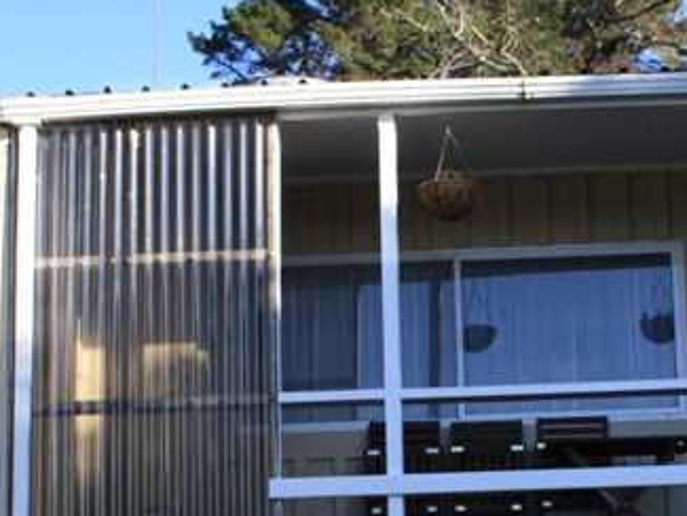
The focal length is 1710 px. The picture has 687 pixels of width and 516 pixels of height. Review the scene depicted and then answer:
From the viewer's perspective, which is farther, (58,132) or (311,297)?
(311,297)

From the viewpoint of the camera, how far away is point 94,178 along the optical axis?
8124mm

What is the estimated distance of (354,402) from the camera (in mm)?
8269

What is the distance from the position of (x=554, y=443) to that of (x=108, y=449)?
2222mm

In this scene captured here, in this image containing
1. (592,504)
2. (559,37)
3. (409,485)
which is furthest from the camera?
(559,37)

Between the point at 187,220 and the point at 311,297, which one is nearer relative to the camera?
the point at 187,220

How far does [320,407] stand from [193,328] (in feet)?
5.69

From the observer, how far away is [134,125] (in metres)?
8.15

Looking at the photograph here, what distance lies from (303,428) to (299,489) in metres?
1.87

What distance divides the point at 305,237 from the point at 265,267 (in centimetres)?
183

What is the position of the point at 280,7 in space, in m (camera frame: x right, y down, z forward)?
(-0.92, -3.65, 25.30)

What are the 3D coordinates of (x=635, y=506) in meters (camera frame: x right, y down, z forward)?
(1.49, 1.27, 8.65)

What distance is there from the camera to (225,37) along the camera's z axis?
84.7ft

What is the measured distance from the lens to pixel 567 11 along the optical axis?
68.0 feet

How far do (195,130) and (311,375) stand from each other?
2.05 m

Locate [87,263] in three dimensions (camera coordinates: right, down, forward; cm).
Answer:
(-119, 3, 803)

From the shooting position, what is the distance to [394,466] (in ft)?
24.9

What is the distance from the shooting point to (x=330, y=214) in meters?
9.70

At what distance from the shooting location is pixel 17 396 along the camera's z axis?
7806 mm

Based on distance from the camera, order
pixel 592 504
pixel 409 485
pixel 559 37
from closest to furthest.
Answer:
pixel 409 485, pixel 592 504, pixel 559 37

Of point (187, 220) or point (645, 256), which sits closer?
point (187, 220)

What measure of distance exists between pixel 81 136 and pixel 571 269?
2920 mm

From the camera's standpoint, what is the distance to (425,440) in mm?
8647
